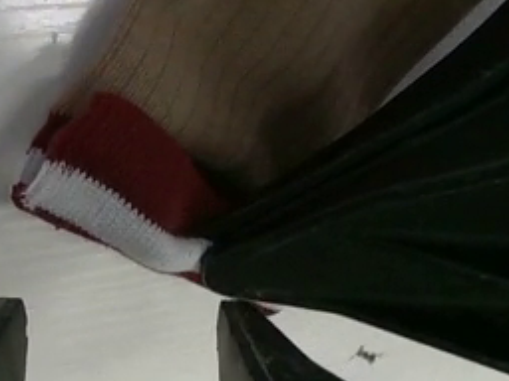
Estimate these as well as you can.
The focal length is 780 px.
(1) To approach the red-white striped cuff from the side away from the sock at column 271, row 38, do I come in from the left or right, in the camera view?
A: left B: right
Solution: A: left
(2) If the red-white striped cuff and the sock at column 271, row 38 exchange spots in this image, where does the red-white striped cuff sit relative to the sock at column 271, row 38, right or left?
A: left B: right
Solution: B: right
